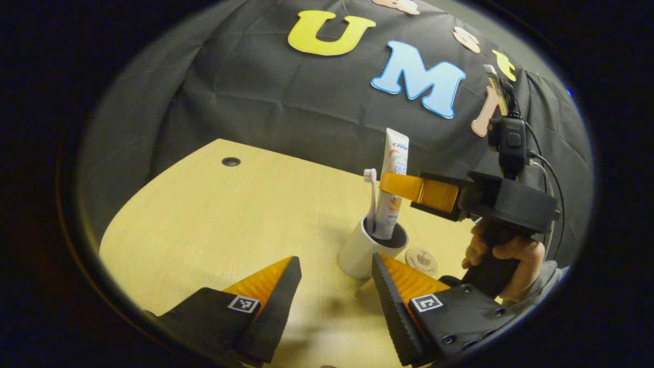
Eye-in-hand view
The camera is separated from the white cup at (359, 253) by 0.246 metres.
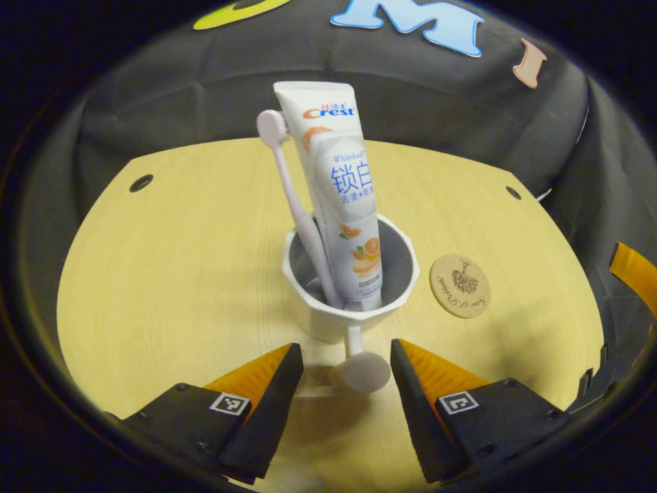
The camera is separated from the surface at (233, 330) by 0.191 metres.
